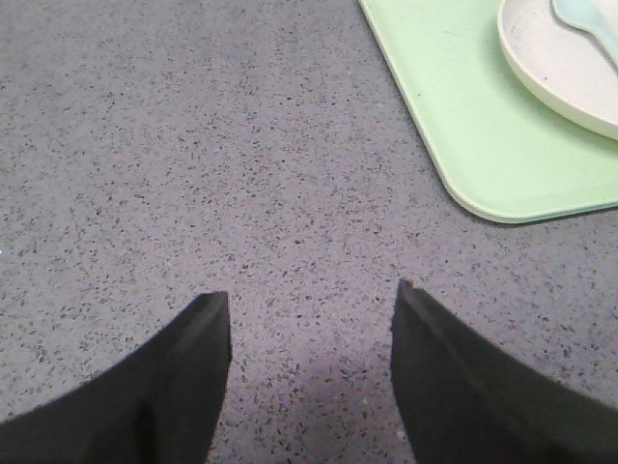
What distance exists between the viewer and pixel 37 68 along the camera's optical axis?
346 mm

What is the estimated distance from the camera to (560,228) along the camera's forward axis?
0.888 ft

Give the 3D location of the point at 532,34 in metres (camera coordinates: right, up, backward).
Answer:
(0.169, 0.135, -0.365)

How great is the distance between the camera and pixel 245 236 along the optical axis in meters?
0.265

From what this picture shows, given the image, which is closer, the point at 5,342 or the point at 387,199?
the point at 5,342

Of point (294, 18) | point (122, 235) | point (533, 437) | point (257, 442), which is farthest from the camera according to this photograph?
point (294, 18)

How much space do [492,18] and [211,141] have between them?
0.248 metres

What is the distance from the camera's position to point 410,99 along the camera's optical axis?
1.024ft

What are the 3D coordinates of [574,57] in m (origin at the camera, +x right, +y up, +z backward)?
(0.194, 0.114, -0.353)

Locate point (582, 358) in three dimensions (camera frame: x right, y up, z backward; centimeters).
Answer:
(13.0, -6.9, -22.9)

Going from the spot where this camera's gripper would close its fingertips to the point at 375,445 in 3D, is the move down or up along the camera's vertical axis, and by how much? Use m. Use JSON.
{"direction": "down", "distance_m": 0.066}

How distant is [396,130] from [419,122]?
0.019 meters

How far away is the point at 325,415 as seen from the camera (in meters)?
0.212

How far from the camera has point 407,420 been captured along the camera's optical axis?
10.5 cm

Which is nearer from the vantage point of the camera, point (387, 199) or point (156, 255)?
point (156, 255)

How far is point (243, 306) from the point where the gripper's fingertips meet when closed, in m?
0.130

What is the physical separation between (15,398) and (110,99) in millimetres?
197

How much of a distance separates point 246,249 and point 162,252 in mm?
45

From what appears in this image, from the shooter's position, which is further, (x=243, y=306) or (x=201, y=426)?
(x=243, y=306)

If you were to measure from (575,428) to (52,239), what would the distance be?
26.9cm

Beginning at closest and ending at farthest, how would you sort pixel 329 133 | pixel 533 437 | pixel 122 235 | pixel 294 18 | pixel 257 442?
pixel 533 437 < pixel 257 442 < pixel 122 235 < pixel 329 133 < pixel 294 18

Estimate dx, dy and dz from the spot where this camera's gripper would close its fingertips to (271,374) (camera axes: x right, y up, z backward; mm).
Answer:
(-17, -42, -106)

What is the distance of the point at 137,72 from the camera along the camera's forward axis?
1.132ft

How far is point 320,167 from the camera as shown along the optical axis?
0.294 m

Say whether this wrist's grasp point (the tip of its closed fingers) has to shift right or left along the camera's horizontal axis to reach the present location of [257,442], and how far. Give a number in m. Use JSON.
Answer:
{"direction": "left", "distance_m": 0.022}

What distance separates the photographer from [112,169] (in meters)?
0.292

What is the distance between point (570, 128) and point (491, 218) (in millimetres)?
104
